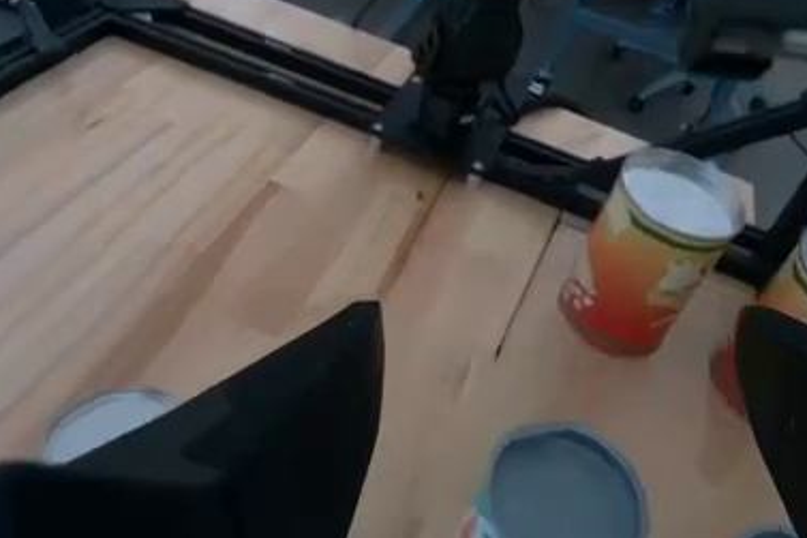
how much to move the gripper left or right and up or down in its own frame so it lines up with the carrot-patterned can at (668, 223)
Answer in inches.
2.6 to the right and 2.4 down
